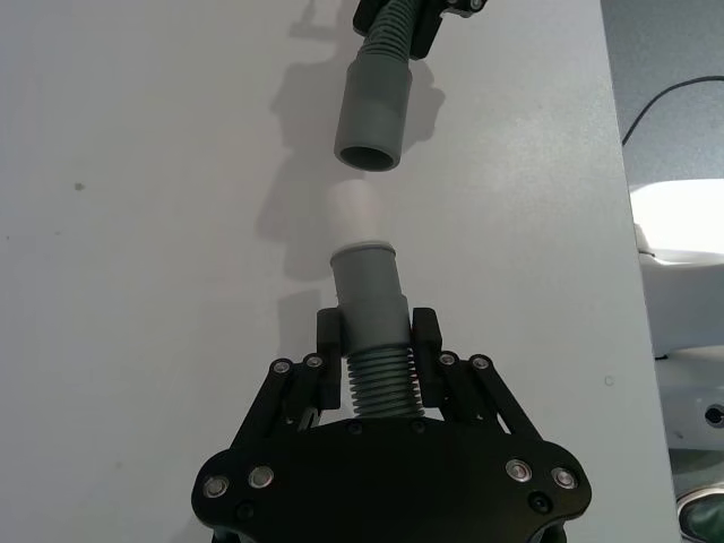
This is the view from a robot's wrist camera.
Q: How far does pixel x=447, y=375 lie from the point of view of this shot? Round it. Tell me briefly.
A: The camera sees pixel x=447, y=375 at a depth of 14 centimeters.
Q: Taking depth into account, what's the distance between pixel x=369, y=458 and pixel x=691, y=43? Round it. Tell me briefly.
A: The distance separating pixel x=369, y=458 and pixel x=691, y=43 is roughly 167 centimeters.
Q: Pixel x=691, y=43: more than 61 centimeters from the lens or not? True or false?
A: true
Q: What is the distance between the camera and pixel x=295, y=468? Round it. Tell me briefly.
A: Pixel x=295, y=468 sits 10 centimeters from the camera.
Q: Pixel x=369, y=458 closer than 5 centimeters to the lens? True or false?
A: false
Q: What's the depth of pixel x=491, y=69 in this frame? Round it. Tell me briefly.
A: Relative to the camera, pixel x=491, y=69 sits at a depth of 28 centimeters.
